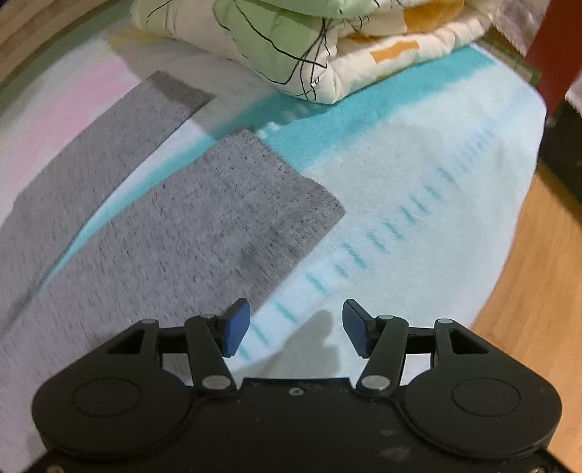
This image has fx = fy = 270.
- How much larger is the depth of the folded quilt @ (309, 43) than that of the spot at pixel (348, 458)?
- 176 mm
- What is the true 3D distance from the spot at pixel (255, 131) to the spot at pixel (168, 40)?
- 350 mm
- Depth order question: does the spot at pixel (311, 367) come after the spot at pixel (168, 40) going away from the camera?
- no
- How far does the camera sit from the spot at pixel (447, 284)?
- 205 mm
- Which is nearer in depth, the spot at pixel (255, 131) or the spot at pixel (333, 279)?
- the spot at pixel (333, 279)
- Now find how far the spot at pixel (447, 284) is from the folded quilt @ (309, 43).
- 262 mm
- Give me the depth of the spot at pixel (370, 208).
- 227 mm
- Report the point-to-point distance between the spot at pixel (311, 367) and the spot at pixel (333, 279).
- 67 mm
